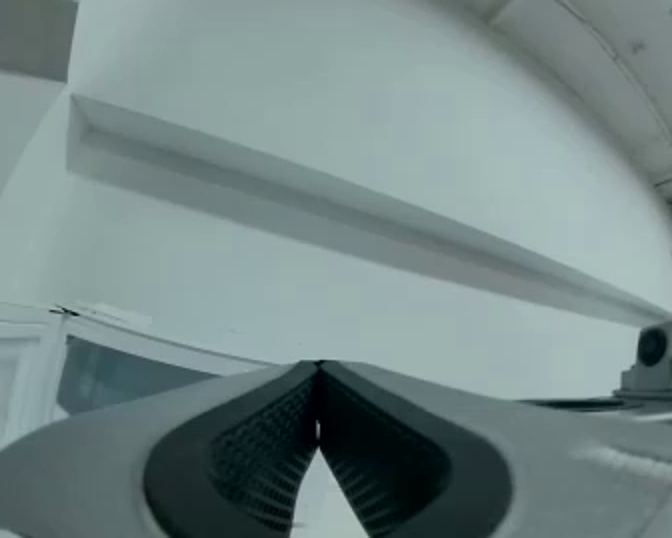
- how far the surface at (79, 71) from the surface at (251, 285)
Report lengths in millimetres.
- 731 mm
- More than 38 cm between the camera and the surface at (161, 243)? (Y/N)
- Y
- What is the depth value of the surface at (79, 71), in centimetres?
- 50.0 cm
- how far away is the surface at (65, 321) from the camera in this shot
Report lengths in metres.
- 0.341 m
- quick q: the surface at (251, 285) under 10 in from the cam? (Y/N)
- N
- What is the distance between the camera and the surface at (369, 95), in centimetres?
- 88.8 cm
